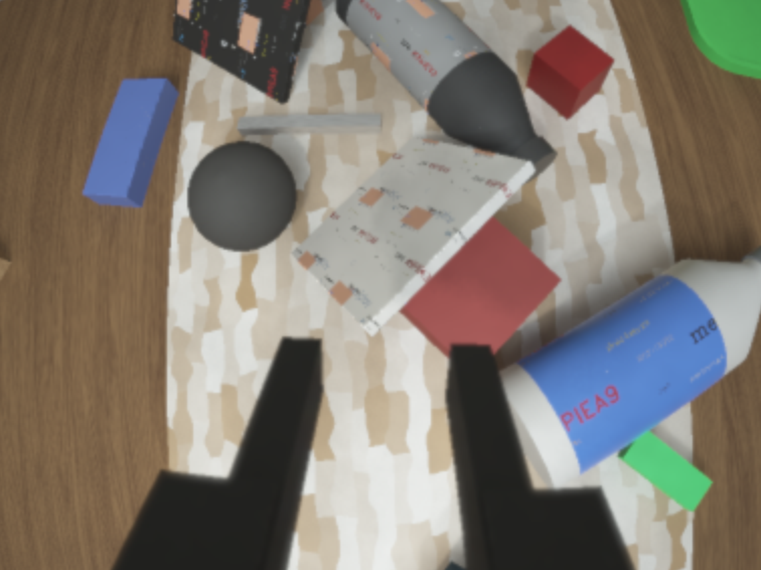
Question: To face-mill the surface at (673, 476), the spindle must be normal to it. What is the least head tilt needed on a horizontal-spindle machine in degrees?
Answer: 90 degrees

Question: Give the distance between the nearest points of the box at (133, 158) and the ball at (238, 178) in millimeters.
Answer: 60 mm

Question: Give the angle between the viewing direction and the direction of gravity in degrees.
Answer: 14 degrees

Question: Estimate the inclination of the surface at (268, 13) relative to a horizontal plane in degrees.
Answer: 55 degrees

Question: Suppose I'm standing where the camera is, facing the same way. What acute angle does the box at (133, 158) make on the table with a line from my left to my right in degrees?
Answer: 80 degrees

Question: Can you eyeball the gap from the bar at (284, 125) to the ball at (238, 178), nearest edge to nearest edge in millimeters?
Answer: 31 mm

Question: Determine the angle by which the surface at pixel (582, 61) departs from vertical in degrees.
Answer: 90 degrees

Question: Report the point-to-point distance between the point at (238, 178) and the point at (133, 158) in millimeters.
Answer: 117 mm

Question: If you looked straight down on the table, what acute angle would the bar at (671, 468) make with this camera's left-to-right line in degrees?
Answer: 38 degrees

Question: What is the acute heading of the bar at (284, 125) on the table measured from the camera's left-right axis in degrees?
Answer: 4 degrees

